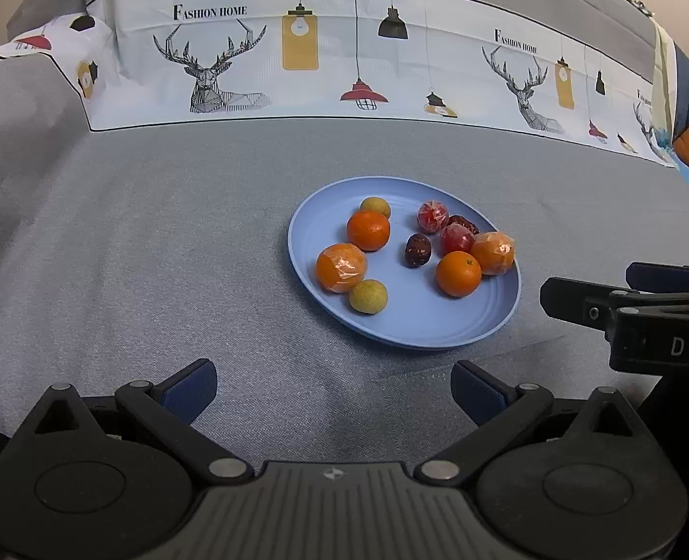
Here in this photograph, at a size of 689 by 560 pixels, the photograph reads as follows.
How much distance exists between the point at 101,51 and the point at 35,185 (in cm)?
30.3

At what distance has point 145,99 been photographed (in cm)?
46.1

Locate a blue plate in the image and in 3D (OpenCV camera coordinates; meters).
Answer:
(415, 330), at (0.053, 0.038, 0.265)

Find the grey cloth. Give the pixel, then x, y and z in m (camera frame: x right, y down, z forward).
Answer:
[152,242], at (-0.172, -0.033, 0.291)

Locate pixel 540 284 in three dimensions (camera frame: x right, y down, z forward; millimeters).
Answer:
(194, 5, 321)

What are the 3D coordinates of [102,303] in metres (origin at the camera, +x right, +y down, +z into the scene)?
(-0.192, 0.019, 0.240)

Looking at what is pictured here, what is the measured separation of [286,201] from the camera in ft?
1.160

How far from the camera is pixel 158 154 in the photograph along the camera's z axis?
1.268 ft

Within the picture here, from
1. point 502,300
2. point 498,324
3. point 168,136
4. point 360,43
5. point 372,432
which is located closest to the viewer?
point 372,432

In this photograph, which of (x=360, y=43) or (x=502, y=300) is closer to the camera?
(x=502, y=300)

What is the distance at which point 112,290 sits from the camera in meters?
0.250

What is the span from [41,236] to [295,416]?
31.3cm

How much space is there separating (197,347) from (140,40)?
1.808 ft

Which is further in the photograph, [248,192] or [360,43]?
[360,43]

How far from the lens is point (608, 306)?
0.400 ft

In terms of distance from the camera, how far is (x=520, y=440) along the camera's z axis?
0.231ft

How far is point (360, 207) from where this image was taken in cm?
33.5

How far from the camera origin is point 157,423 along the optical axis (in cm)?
7.2
